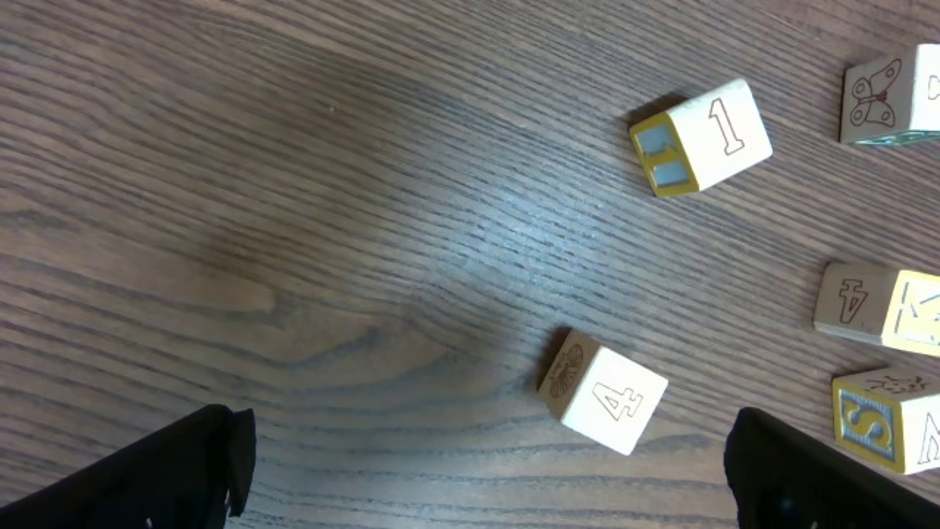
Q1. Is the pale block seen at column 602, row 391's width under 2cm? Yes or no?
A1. No

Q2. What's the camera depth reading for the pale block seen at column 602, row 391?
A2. Somewhere near 16.3cm.

